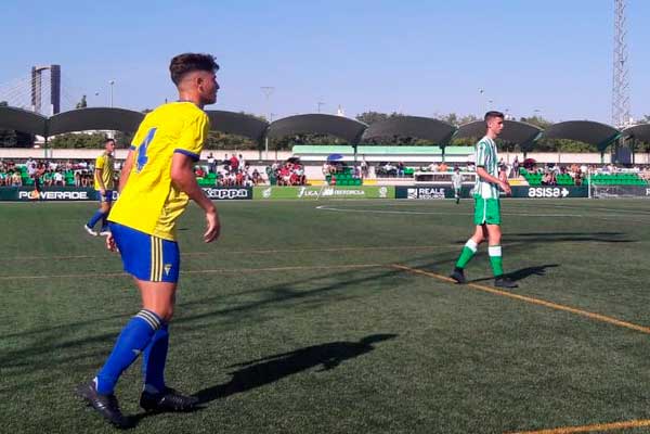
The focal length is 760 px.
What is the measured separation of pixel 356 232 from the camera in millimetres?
17844

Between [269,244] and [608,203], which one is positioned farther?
[608,203]

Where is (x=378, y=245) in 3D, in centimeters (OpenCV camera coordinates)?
(102, 55, 1453)

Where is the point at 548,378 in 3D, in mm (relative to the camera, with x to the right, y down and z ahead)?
(1505, 1082, 5141)

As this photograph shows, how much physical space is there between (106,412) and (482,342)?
3.20 m

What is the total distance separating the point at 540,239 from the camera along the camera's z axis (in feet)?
51.7

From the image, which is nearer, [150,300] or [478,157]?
[150,300]

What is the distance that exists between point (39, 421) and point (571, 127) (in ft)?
193

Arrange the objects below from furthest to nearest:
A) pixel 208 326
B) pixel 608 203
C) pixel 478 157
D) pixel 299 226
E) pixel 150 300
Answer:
1. pixel 608 203
2. pixel 299 226
3. pixel 478 157
4. pixel 208 326
5. pixel 150 300

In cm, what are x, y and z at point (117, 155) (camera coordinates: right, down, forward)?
(-1834, -541, 6756)

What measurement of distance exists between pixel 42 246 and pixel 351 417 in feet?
37.2

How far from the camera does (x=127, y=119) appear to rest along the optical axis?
2015 inches

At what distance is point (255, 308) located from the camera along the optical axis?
25.7ft

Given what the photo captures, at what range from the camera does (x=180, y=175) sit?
4.16m

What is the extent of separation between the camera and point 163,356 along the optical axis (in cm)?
456

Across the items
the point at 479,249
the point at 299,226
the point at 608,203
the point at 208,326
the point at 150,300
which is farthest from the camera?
the point at 608,203

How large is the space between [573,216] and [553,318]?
1767 cm

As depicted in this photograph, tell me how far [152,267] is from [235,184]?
3934 cm

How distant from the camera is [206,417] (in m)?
4.39

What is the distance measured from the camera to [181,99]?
445 cm

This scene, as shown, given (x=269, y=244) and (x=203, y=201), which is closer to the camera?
(x=203, y=201)

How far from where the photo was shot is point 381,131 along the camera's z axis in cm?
5888

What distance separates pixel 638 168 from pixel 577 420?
63698mm
